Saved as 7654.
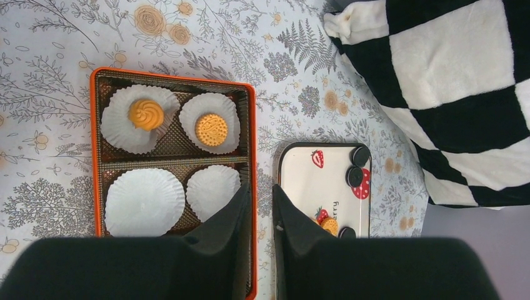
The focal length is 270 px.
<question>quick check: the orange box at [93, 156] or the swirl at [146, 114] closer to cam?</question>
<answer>the orange box</answer>
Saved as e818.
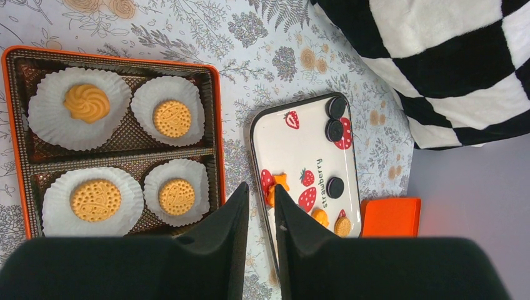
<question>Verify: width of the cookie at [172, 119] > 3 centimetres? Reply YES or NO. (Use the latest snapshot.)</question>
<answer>YES</answer>
